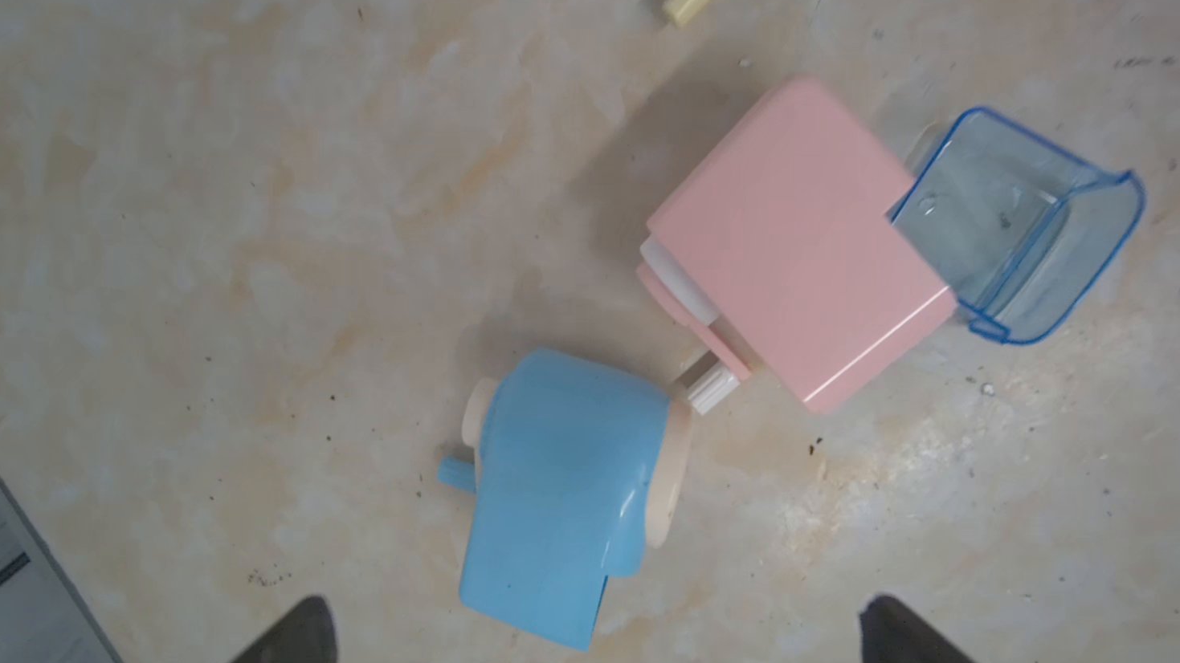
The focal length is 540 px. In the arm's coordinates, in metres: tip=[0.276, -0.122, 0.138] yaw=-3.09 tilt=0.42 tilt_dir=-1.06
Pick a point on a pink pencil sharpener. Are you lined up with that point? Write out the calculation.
Pink pencil sharpener: pixel (793, 240)
Where the gripper would land: (631, 447)
Offset right in the picture: about 0.045 m
Offset up in the picture: about 0.062 m
Picture right, in the arm's axes = (cos(yaw), sin(yaw)) = (cos(-3.09), sin(-3.09)) = (-0.999, -0.052)
Picture up, in the arm's axes = (-sin(yaw), cos(yaw)) = (0.052, -0.999)
Move = offset right * picture right + offset up * picture up = 0.045 * (-0.999, -0.052) + 0.062 * (0.052, -0.999) = (-0.042, -0.064) m
Goal = tip + move = (0.276, -0.122) + (-0.042, -0.064) = (0.234, -0.186) m
Distance to move = sqrt((-0.042)^2 + (-0.064)^2) = 0.077 m
Lined up (within 0.02 m)? 0.077 >= 0.02, so no
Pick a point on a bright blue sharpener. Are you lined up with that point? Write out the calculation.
Bright blue sharpener: pixel (560, 490)
Where the gripper would land: (631, 447)
Offset right in the picture: about -0.022 m
Offset up in the picture: about -0.012 m
Picture right, in the arm's axes = (cos(yaw), sin(yaw)) = (cos(-3.09), sin(-3.09)) = (-0.999, -0.052)
Picture up, in the arm's axes = (-sin(yaw), cos(yaw)) = (0.052, -0.999)
Move = offset right * picture right + offset up * picture up = -0.022 * (-0.999, -0.052) + (-0.012) * (0.052, -0.999) = (0.021, 0.013) m
Goal = tip + move = (0.276, -0.122) + (0.021, 0.013) = (0.297, -0.109) m
Distance to move = sqrt(0.021^2 + 0.013^2) = 0.025 m
Lined up (within 0.02 m)? 0.025 >= 0.02, so no
